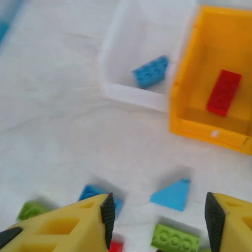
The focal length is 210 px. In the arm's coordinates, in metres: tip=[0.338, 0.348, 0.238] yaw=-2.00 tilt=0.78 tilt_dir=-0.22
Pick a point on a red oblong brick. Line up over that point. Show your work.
Red oblong brick: at (224, 93)
Where the gripper would land: (190, 195)
Offset right in the picture ≈ 0.061 m
Offset up in the picture ≈ 0.145 m
Picture right, in the arm's axes = (cos(yaw), sin(yaw)) = (cos(-2.00), sin(-2.00)) = (-0.416, -0.909)
Picture up, in the arm's axes = (-sin(yaw), cos(yaw)) = (0.909, -0.416)
Move = offset right · picture right + offset up · picture up = 0.061 · (-0.416, -0.909) + 0.145 · (0.909, -0.416) = (0.106, -0.116) m
Goal = tip + move = (0.338, 0.348) + (0.106, -0.116) = (0.444, 0.232) m
Length of the move = √(0.106² + (-0.116)²) = 0.157 m
Lined up to begin with (within 0.02 m)? 0.157 ≥ 0.02, so no
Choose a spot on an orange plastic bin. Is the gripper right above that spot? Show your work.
Orange plastic bin: at (190, 128)
Where the gripper would land: (190, 195)
Offset right in the picture ≈ 0.008 m
Offset up in the picture ≈ 0.089 m
Picture right, in the arm's axes = (cos(yaw), sin(yaw)) = (cos(-2.00), sin(-2.00)) = (-0.416, -0.909)
Picture up, in the arm's axes = (-sin(yaw), cos(yaw)) = (0.909, -0.416)
Move = offset right · picture right + offset up · picture up = 0.008 · (-0.416, -0.909) + 0.089 · (0.909, -0.416) = (0.078, -0.044) m
Goal = tip + move = (0.338, 0.348) + (0.078, -0.044) = (0.416, 0.304) m
Length of the move = √(0.078² + (-0.044)²) = 0.090 m
Lined up (within 0.02 m)? 0.090 ≥ 0.02, so no
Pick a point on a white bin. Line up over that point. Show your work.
White bin: at (133, 94)
Where the gripper would land: (190, 195)
Offset right in the picture ≈ -0.077 m
Offset up in the picture ≈ 0.151 m
Picture right, in the arm's axes = (cos(yaw), sin(yaw)) = (cos(-2.00), sin(-2.00)) = (-0.416, -0.909)
Picture up, in the arm's axes = (-sin(yaw), cos(yaw)) = (0.909, -0.416)
Move = offset right · picture right + offset up · picture up = -0.077 · (-0.416, -0.909) + 0.151 · (0.909, -0.416) = (0.169, 0.007) m
Goal = tip + move = (0.338, 0.348) + (0.169, 0.007) = (0.507, 0.355) m
Length of the move = √(0.169² + 0.007²) = 0.169 m
Lined up to begin with (within 0.02 m)? 0.169 ≥ 0.02, so no
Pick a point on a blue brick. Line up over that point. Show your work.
Blue brick: at (150, 71)
Where the gripper would land: (190, 195)
Offset right in the picture ≈ -0.051 m
Offset up in the picture ≈ 0.196 m
Picture right, in the arm's axes = (cos(yaw), sin(yaw)) = (cos(-2.00), sin(-2.00)) = (-0.416, -0.909)
Picture up, in the arm's axes = (-sin(yaw), cos(yaw)) = (0.909, -0.416)
Move = offset right · picture right + offset up · picture up = -0.051 · (-0.416, -0.909) + 0.196 · (0.909, -0.416) = (0.199, -0.035) m
Goal = tip + move = (0.338, 0.348) + (0.199, -0.035) = (0.537, 0.313) m
Length of the move = √(0.199² + (-0.035)²) = 0.202 m
Lined up to begin with (within 0.02 m)? 0.202 ≥ 0.02, so no
